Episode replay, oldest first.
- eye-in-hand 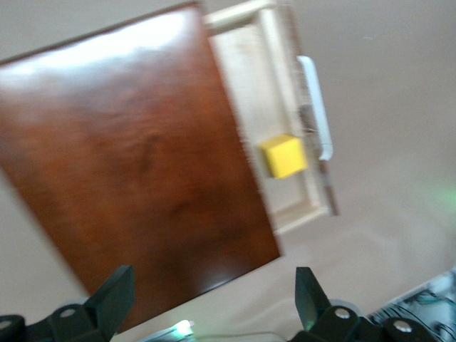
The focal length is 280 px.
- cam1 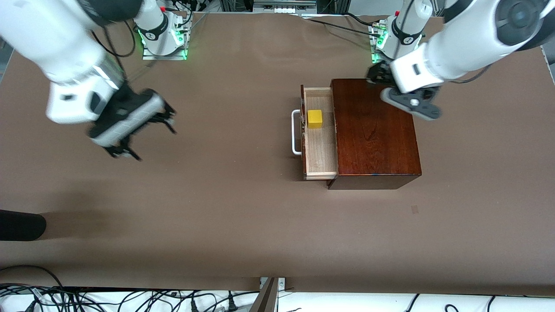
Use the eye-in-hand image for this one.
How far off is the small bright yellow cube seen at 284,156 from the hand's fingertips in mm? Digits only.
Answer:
279
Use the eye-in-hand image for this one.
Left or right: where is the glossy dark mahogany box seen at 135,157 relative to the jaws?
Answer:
left
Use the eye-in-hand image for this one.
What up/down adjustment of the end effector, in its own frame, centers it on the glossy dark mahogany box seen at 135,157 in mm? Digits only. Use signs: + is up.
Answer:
68
